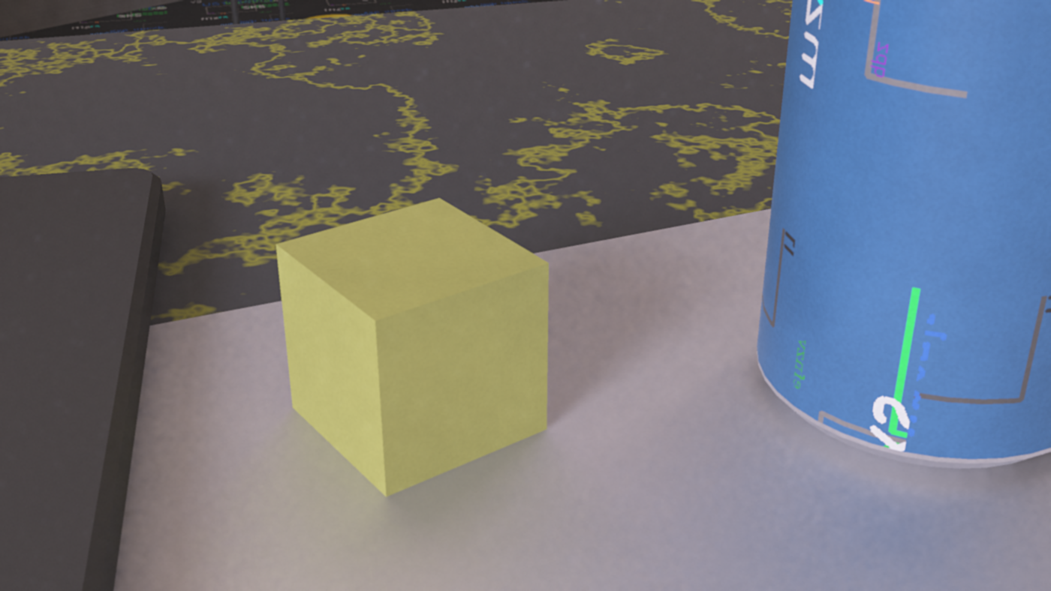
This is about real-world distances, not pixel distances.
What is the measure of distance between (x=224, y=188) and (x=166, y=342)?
0.085m

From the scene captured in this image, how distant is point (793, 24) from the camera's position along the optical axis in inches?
8.67

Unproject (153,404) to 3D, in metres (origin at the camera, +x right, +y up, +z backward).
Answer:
(-0.074, -0.022, -0.248)

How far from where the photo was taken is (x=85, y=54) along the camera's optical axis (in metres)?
0.452

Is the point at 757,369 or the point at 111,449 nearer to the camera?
the point at 111,449

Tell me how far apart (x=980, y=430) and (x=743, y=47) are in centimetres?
26.6

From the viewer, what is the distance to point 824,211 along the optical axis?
0.218 metres

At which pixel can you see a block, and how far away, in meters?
(415, 340), 0.211 meters

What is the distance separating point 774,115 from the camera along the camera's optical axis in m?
0.396

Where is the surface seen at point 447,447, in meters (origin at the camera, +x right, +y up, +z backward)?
(-0.014, -0.027, -0.226)

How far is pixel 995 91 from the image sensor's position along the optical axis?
0.630 ft

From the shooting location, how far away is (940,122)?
197 mm

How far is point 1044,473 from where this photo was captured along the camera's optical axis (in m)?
0.228

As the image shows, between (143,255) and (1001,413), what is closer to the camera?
(1001,413)

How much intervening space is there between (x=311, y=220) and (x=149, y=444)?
0.103 m

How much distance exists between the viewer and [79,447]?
214 millimetres
